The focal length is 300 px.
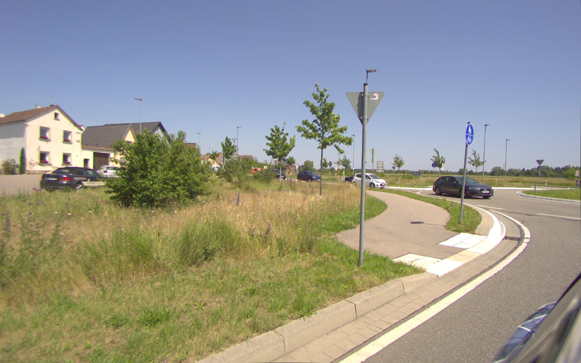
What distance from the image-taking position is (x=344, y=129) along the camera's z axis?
16.2 meters

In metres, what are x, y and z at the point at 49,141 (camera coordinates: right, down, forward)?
(-27.81, -4.14, 35.29)

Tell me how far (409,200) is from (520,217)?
22.2 ft

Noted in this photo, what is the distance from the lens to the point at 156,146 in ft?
30.5

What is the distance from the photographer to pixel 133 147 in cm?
916

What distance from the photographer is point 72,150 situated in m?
38.5

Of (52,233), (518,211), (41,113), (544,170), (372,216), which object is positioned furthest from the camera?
(544,170)

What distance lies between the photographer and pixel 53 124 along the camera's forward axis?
3569cm

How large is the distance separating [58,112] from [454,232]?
1727 inches

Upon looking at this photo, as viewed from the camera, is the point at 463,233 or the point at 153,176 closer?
the point at 463,233

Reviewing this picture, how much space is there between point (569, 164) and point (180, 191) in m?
96.6

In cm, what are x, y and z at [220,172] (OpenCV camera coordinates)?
(-529, -45, 2413)

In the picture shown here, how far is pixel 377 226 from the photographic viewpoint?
337 inches

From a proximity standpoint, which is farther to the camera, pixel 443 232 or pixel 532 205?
pixel 532 205

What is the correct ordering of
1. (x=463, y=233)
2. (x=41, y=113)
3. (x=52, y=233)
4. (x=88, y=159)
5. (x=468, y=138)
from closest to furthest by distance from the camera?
(x=52, y=233)
(x=463, y=233)
(x=468, y=138)
(x=41, y=113)
(x=88, y=159)

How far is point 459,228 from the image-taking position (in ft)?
26.4

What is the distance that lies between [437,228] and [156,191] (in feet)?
26.5

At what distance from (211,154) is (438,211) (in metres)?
55.5

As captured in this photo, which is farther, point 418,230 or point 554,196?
point 554,196

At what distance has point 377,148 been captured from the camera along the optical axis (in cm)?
2915

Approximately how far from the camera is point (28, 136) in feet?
107

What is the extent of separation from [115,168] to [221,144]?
113 feet

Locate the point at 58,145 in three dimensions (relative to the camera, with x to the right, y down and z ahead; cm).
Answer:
(-2769, -377, 3644)
